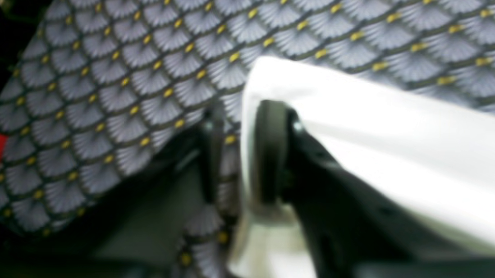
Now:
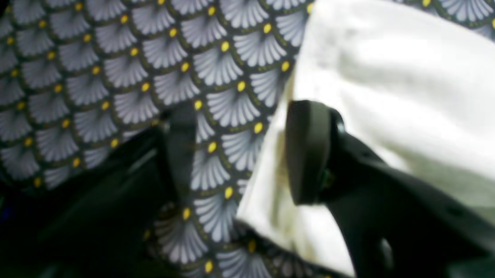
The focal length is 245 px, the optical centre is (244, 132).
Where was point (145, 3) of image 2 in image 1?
[143, 68]
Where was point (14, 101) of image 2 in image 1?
[25, 157]
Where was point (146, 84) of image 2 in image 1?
[145, 139]
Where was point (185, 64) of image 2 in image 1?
[179, 121]
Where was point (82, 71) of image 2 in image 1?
[87, 128]
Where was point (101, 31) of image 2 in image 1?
[104, 92]
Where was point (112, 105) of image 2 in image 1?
[115, 159]
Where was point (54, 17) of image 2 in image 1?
[63, 81]
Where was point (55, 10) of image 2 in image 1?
[63, 74]
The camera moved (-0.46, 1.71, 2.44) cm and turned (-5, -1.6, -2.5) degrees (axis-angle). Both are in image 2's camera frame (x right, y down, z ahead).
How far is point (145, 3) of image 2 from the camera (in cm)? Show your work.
Same point in image 1: (143, 68)
Lens distortion: small
Without the rotation = (143, 68) rotated by (5, 1.6, 2.5) degrees = (152, 41)
Shift in y = 41 − 3 = 38 px
Pixels from centre = 41 − 132 = -91 px
Depth = (focal length × move down − pixels from centre × move ahead) ÷ shift = (245 × 1.71 − (-91) × 2.44) ÷ 38 = (418.95 − (-222.04)) ÷ 38 = 640.99 ÷ 38 = 16.9 cm
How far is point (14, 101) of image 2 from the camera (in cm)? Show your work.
Same point in image 1: (25, 157)
Lens distortion: small
Without the rotation = (25, 157) rotated by (5, 1.6, 2.5) degrees = (37, 126)
Shift in y = 126 − 101 = 25 px
Pixels from centre = 126 − 132 = -6 px
Depth = (focal length × move down − pixels from centre × move ahead) ÷ shift = (245 × 1.71 − (-6) × 2.44) ÷ 25 = (418.95 − (-14.64)) ÷ 25 = 433.59 ÷ 25 = 17.3 cm
